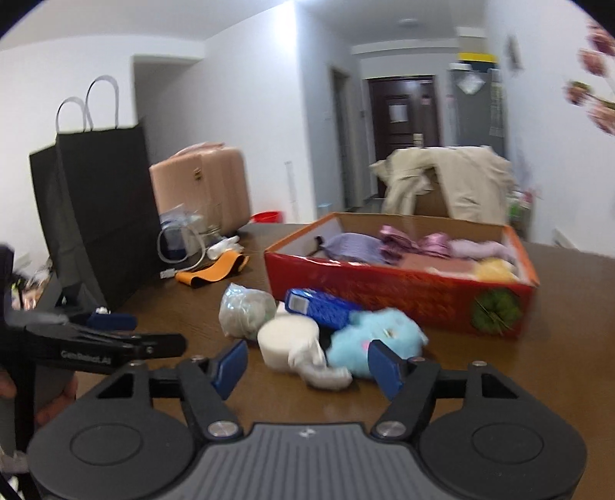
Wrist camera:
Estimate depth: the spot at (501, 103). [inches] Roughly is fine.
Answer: About 75 in.
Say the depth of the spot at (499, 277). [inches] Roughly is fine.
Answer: About 11 in.
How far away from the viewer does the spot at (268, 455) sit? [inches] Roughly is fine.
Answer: About 2 in.
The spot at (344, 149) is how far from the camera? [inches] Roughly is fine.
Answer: About 141 in.
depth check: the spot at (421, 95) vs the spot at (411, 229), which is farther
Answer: The spot at (421, 95).
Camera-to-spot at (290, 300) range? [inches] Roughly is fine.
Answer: About 12 in.
